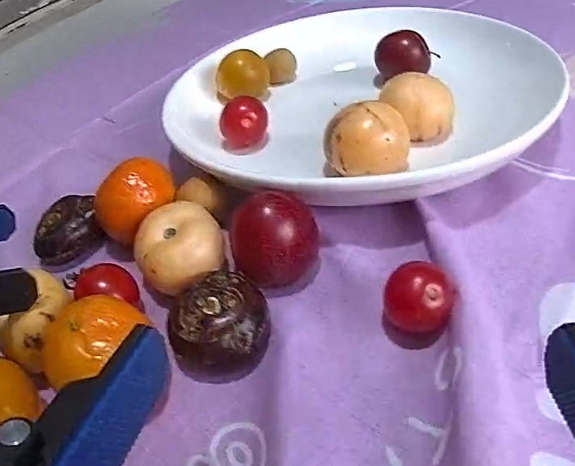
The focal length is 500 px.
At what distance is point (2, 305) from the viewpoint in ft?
0.553

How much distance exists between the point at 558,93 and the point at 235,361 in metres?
0.212

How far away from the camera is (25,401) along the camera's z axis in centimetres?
16.6

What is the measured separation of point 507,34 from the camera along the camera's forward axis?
31.2 centimetres

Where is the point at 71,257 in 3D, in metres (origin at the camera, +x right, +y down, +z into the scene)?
(-0.119, 0.015, 0.252)

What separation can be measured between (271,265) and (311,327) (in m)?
0.030

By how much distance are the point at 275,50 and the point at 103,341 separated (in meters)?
0.264

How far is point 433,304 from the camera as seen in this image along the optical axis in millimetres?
174

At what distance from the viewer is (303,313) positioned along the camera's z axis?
20.3 cm

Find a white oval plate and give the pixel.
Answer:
[516, 139]

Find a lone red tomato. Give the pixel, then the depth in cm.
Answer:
[419, 297], 17.4 cm

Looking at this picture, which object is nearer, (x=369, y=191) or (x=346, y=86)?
(x=369, y=191)

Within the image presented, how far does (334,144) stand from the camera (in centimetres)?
23.6

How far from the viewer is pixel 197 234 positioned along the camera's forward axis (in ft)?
0.693

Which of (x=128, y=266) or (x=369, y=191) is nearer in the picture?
(x=369, y=191)

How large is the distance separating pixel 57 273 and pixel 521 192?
25.5cm

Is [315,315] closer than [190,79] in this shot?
Yes

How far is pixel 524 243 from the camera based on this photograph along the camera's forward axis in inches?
8.18

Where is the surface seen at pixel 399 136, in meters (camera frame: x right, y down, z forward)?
(0.054, -0.046, 0.230)
